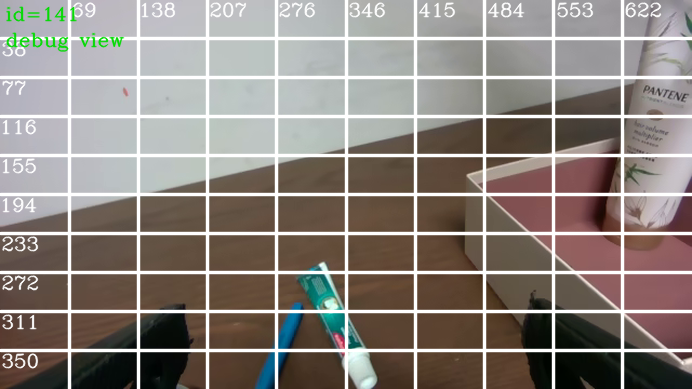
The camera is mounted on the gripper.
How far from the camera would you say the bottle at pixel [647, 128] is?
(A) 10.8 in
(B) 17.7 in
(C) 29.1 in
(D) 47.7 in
(A) 10.8 in
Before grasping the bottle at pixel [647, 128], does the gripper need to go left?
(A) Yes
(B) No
(B) No
